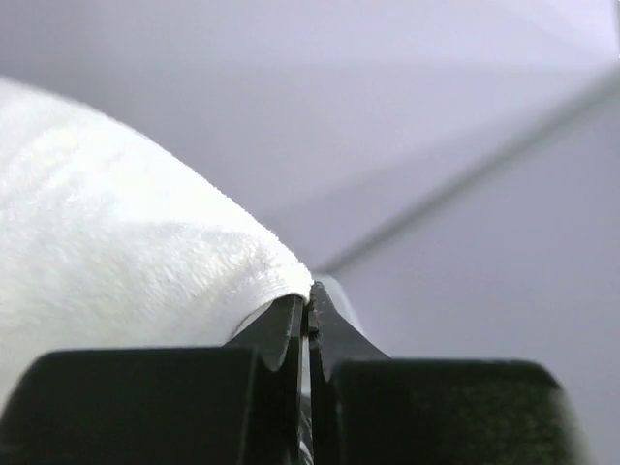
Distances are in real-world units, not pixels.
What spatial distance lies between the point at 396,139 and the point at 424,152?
0.239 feet

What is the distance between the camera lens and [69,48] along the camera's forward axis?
0.464 metres

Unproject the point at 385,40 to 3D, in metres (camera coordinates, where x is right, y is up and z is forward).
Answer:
(0.106, 0.283, 0.542)

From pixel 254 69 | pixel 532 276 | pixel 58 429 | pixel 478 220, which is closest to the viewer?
pixel 58 429

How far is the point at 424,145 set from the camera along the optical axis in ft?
2.305

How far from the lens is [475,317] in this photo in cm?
74.1

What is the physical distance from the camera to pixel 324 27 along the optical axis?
0.512 m

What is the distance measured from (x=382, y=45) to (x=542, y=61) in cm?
29.2

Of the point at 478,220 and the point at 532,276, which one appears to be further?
the point at 478,220

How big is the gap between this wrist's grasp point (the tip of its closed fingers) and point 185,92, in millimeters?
478

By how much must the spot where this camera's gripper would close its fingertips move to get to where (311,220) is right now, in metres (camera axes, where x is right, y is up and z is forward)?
(0.002, 0.052, 0.634)

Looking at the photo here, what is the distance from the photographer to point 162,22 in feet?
1.521

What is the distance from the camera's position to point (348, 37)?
0.527m

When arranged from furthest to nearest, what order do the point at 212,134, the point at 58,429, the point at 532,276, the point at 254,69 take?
the point at 532,276, the point at 212,134, the point at 254,69, the point at 58,429

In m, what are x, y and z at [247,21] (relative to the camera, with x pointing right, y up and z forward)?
(-0.083, 0.277, 0.484)

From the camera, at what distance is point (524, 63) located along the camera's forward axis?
24.36 inches

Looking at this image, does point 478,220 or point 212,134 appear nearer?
point 212,134

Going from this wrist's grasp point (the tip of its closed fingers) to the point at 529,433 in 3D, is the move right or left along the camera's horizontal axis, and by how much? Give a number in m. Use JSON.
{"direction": "right", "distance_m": 0.019}

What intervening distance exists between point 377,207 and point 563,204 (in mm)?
344

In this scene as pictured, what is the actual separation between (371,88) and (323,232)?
0.327 meters

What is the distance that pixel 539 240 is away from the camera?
2.302 ft

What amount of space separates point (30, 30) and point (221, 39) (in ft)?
0.723

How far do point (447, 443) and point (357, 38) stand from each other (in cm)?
58.5

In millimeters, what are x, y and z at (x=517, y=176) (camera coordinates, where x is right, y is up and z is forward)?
(406, 117, 738)

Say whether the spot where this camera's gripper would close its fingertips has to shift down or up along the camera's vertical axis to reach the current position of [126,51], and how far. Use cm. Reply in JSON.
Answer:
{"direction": "up", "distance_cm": 25.5}

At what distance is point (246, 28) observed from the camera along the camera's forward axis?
49.0cm

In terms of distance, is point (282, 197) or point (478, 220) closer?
point (282, 197)
